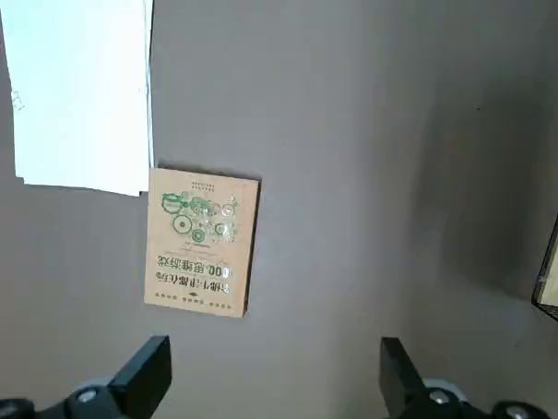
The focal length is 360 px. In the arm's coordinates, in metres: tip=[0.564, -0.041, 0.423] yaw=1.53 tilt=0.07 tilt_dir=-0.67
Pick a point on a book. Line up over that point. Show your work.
Book: pixel (201, 214)
Going straight down, the gripper lands at: (307, 209)
Offset right in the picture: about -0.168 m
Offset up in the picture: about -0.006 m
Picture right, in the arm's axes = (cos(yaw), sin(yaw)) = (cos(1.53), sin(1.53)) = (0.041, 0.999)
Picture up, in the arm's axes = (-sin(yaw), cos(yaw)) = (-0.999, 0.041)
Move = offset right * picture right + offset up * picture up = -0.168 * (0.041, 0.999) + (-0.006) * (-0.999, 0.041) = (-0.001, -0.168) m
New position = tip + move = (0.564, -0.041) + (-0.001, -0.168) = (0.563, -0.209) m
Distance to move = sqrt((-0.001)^2 + (-0.168)^2) = 0.168 m
Lined up before moving (within 0.02 m)? 0.168 >= 0.02, so no
